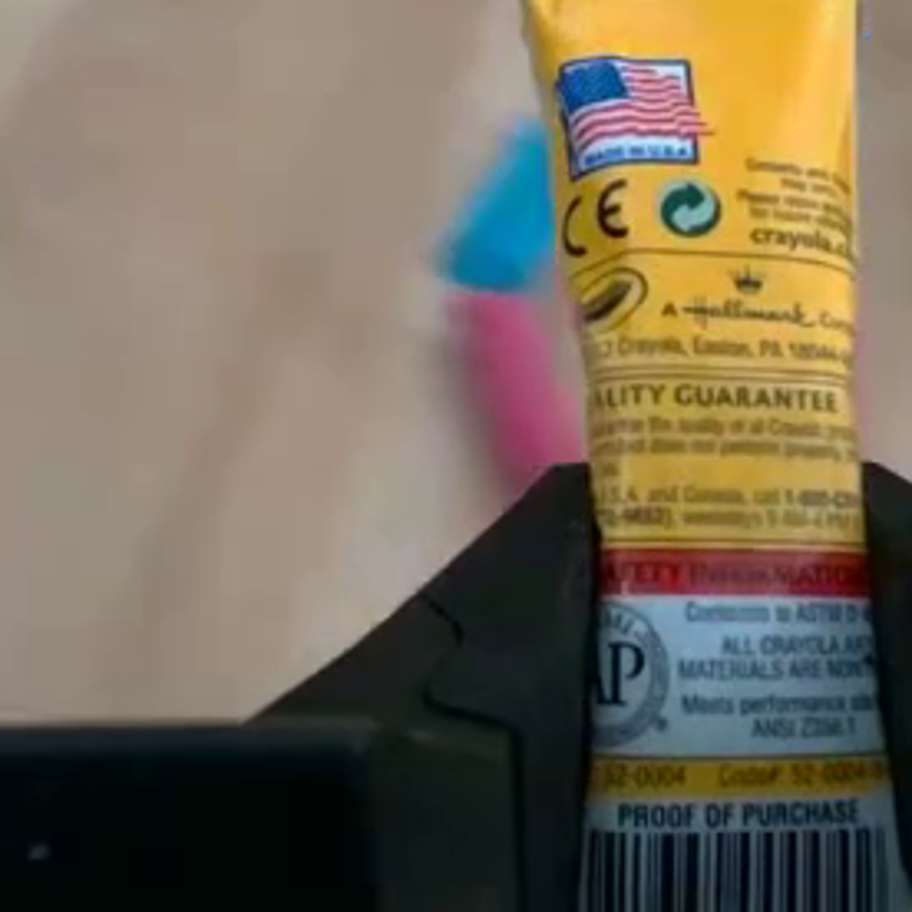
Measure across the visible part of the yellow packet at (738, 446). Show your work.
True size ≈ 2.3 cm
Edges: (590, 456), (853, 440)
Size in pixels = √((853 − 590)² + (456 − 440)²) = 263 px
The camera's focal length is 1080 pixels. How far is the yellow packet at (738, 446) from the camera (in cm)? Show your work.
Depth = focal length × true size / size in pixels = 1080 × 2.3 / 263 = 9.4 cm
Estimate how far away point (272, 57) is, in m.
0.264
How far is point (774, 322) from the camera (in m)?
0.095
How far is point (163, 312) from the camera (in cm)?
21.8
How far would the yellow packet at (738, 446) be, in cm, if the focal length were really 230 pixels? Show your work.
Depth = focal length × true size / size in pixels = 230 × 2.3 / 263 = 2.0 cm
